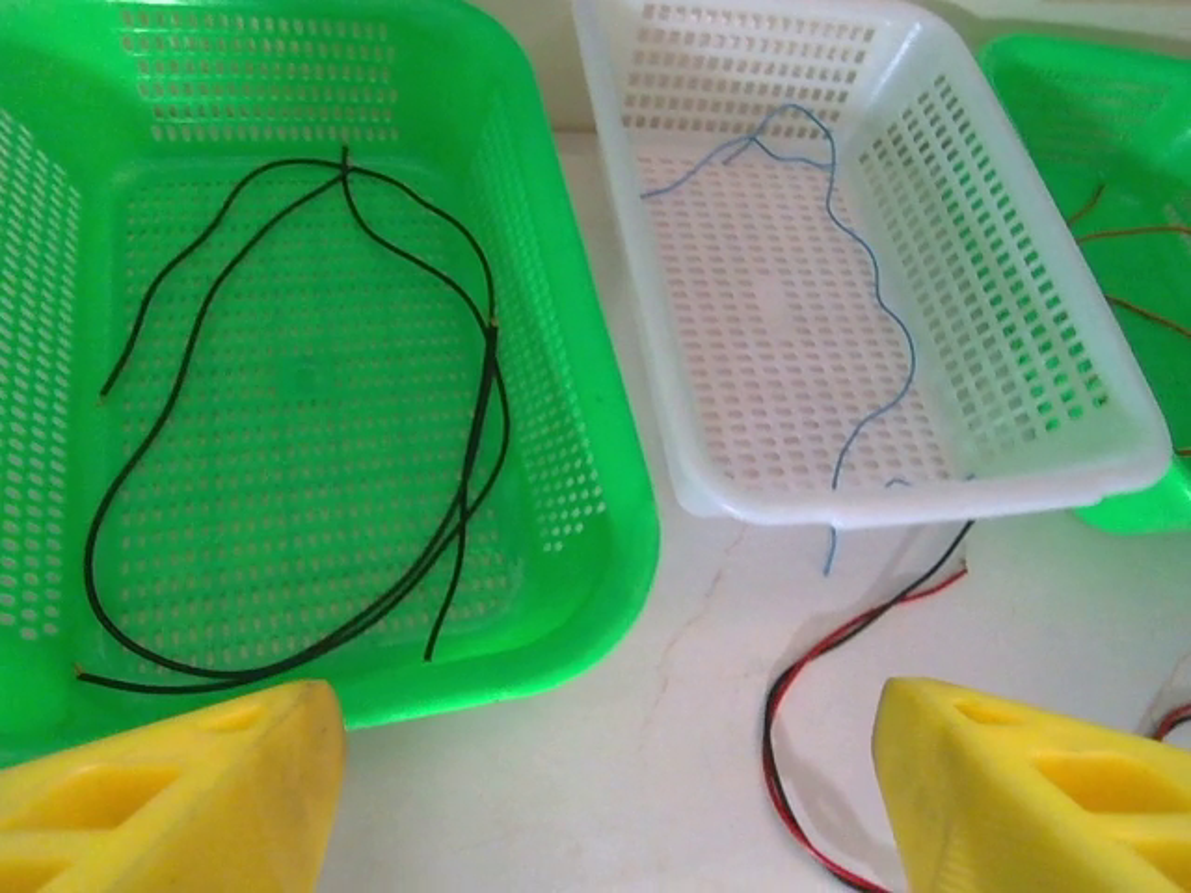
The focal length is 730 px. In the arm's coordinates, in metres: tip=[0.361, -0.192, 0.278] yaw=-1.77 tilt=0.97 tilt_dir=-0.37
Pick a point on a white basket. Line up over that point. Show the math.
White basket: pixel (1015, 317)
Spot straight below the gripper: (463, 805)
Gap right in the image ≈ 0.291 m
Gap up in the image ≈ 0.255 m
Image right, in the arm's axes = (cos(yaw), sin(yaw)) = (cos(-1.77), sin(-1.77)) = (-0.198, -0.980)
Image up, in the arm's axes = (-sin(yaw), cos(yaw)) = (0.980, -0.198)
Move = gap right * image right + gap up * image up = 0.291 * (-0.198, -0.980) + 0.255 * (0.980, -0.198) = (0.192, -0.336) m
Goal = tip + move = (0.361, -0.192) + (0.192, -0.336) = (0.553, -0.528) m
Length of the move = sqrt(0.192^2 + (-0.336)^2) = 0.387 m
Already lined up (within 0.02 m)? 0.387 >= 0.02, so no
